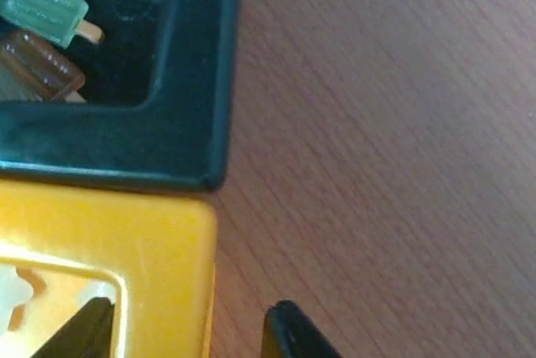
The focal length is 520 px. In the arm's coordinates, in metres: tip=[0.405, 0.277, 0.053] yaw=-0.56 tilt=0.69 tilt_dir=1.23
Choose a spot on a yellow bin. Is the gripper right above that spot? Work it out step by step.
Yellow bin: pixel (65, 238)
Spot straight below the gripper: (196, 329)
Gap right in the picture ≈ -0.009 m
Gap up in the picture ≈ 0.014 m
Picture right, in the arm's axes = (cos(yaw), sin(yaw)) = (cos(-0.56), sin(-0.56)) = (0.847, -0.531)
Picture up, in the arm's axes = (-sin(yaw), cos(yaw)) = (0.531, 0.847)
Move = gap right · picture right + gap up · picture up = -0.009 · (0.847, -0.531) + 0.014 · (0.531, 0.847) = (0.000, 0.017) m
Goal = tip + move = (0.405, 0.277) + (0.000, 0.017) = (0.405, 0.294) m
Distance to move = √(0.000² + 0.017²) = 0.017 m
Lined up (within 0.02 m)? 0.017 < 0.02, so yes
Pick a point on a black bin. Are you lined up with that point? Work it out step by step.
Black bin: pixel (151, 127)
Spot straight below the gripper: (196, 329)
Gap right in the picture ≈ 0.002 m
Gap up in the picture ≈ 0.027 m
Picture right, in the arm's axes = (cos(yaw), sin(yaw)) = (cos(-0.56), sin(-0.56)) = (0.847, -0.531)
Picture up, in the arm's axes = (-sin(yaw), cos(yaw)) = (0.531, 0.847)
Move = gap right · picture right + gap up · picture up = 0.002 · (0.847, -0.531) + 0.027 · (0.531, 0.847) = (0.016, 0.022) m
Goal = tip + move = (0.405, 0.277) + (0.016, 0.022) = (0.421, 0.299) m
Distance to move = √(0.016² + 0.022²) = 0.027 m
Lined up (within 0.02 m)? 0.027 ≥ 0.02, so no
